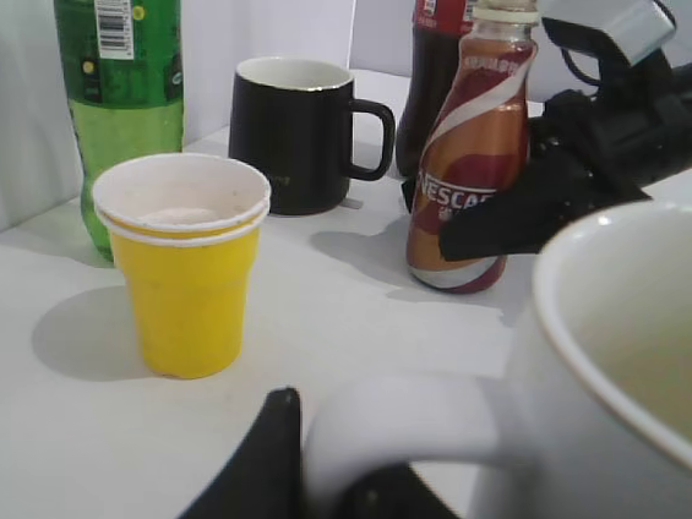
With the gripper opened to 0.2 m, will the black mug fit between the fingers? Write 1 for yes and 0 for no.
1
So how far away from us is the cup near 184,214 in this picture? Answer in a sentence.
Its depth is about 0.283 m.
